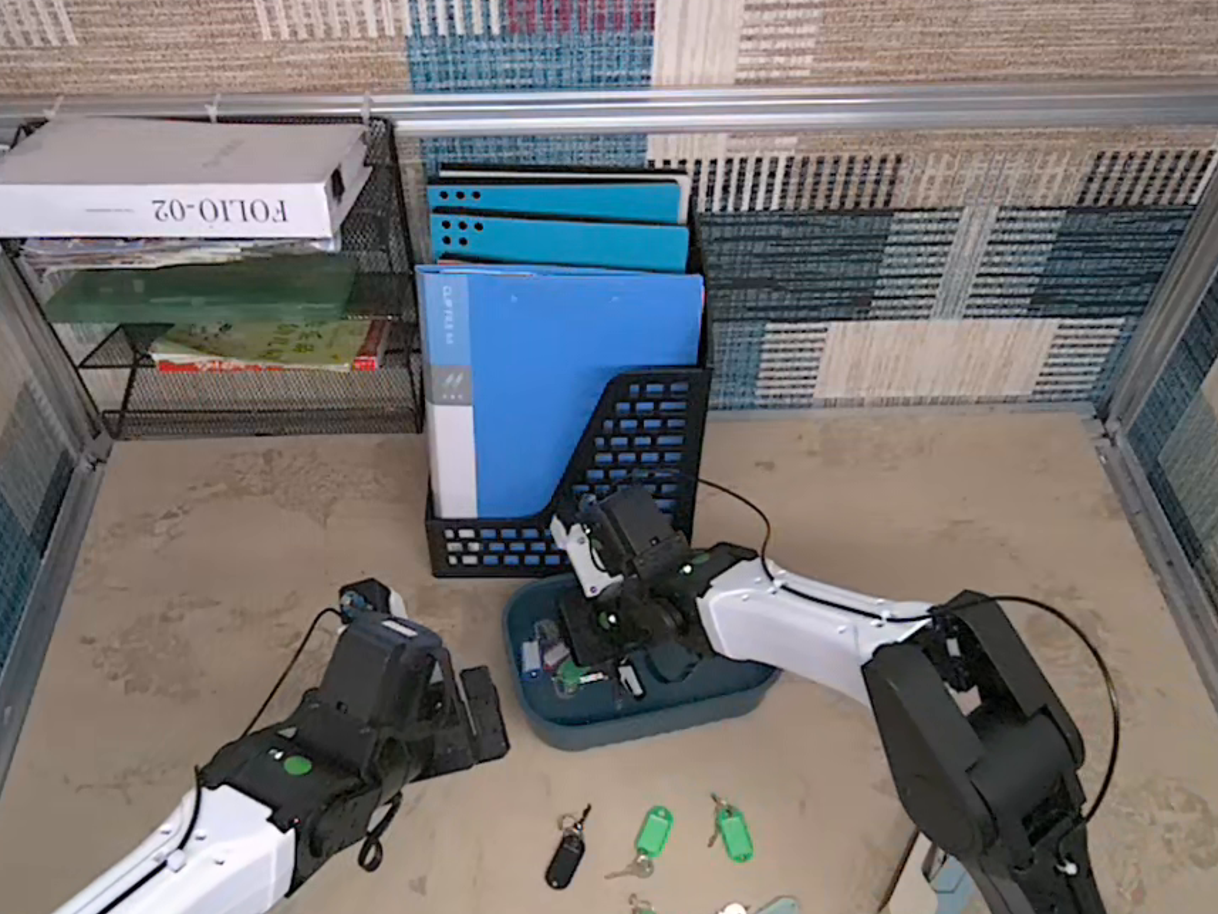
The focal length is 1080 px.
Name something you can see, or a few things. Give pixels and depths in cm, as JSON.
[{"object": "black fob key", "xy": [566, 859], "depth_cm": 91.3}]
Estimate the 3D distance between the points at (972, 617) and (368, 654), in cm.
35.1
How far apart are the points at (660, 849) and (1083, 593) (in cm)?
51.5
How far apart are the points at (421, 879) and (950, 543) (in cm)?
63.3
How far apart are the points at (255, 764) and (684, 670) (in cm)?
37.7
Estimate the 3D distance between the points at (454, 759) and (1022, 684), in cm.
37.8
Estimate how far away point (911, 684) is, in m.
0.596
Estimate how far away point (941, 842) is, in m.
0.621
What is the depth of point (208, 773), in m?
0.586
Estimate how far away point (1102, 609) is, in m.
1.062
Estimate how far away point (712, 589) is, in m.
0.763
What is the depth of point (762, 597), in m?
0.732
